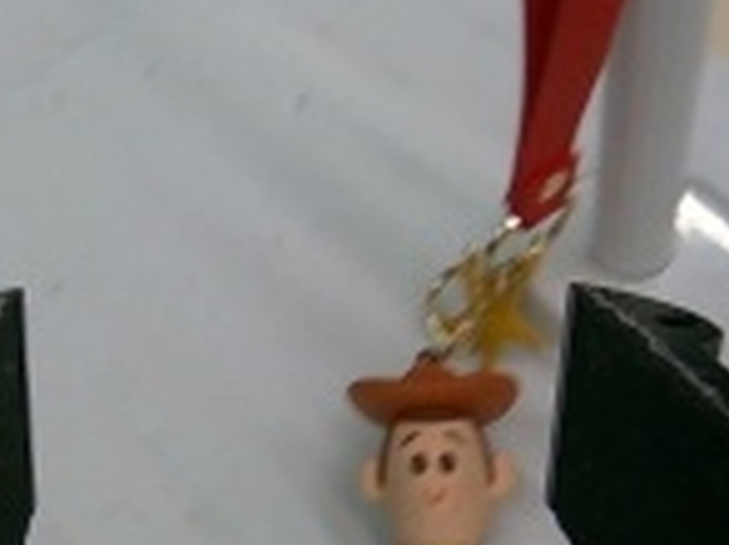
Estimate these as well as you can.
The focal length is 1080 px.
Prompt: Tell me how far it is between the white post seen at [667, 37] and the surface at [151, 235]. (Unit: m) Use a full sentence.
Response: The segment joining the white post seen at [667, 37] and the surface at [151, 235] has a length of 0.165m.

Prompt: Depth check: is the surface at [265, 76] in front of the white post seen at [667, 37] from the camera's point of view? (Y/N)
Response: N.

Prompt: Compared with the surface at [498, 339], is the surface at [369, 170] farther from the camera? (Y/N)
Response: Y.

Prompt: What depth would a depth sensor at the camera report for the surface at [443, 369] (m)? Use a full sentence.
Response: From the viewpoint of this photo, the surface at [443, 369] is 0.257m away.

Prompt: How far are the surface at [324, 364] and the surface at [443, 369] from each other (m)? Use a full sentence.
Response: A string stretched from the surface at [324, 364] to the surface at [443, 369] would measure 0.048m.

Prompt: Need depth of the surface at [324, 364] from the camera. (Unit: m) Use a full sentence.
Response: The z-distance from the camera to the surface at [324, 364] is 0.295m.

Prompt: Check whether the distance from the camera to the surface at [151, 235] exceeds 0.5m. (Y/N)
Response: N.

